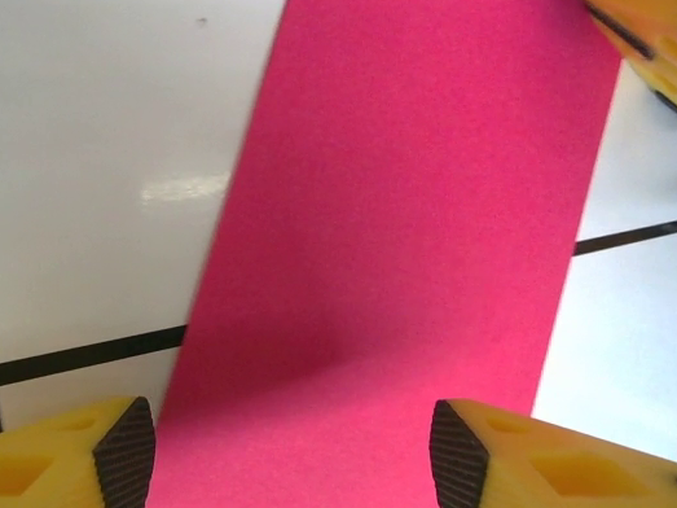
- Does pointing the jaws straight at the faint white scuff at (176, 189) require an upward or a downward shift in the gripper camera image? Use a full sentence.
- Judging by the wrist camera, the tool tip reaches alignment with the faint white scuff at (176, 189) by moving up.
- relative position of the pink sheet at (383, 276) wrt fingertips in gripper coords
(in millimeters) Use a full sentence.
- The displacement from the fingertips to the pink sheet at (383, 276) in the end-effector frame is 21mm right, 13mm up and 30mm forward.
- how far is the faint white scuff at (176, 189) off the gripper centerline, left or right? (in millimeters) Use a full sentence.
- Seen from the wrist camera, the faint white scuff at (176, 189) is offset from the fingertips by 21mm left.
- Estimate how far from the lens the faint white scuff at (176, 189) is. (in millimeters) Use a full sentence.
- The distance from the camera to the faint white scuff at (176, 189) comes out to 94mm.
